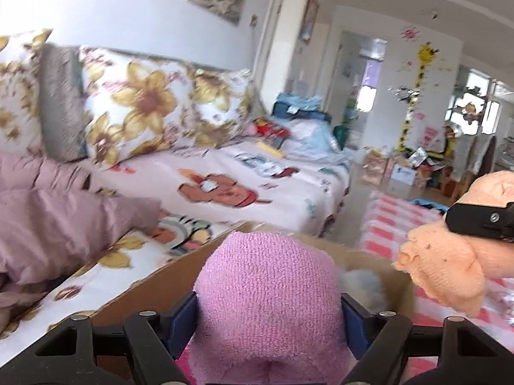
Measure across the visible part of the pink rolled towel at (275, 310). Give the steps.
Actual size ≈ 5.8 cm
Opposite edges: (199, 309), (342, 312)
Size in pixels = sqrt((342 - 199)^2 + (312 - 309)^2) = 143 px
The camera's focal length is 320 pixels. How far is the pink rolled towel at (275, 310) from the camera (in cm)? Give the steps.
Depth = focal length * actual size / size in pixels = 320 * 5.8 / 143 = 13.0 cm
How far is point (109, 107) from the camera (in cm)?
78.1
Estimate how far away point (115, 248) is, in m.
0.406
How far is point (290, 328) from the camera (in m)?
0.112
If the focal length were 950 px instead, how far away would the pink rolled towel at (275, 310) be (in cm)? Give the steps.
Depth = focal length * actual size / size in pixels = 950 * 5.8 / 143 = 38.5 cm
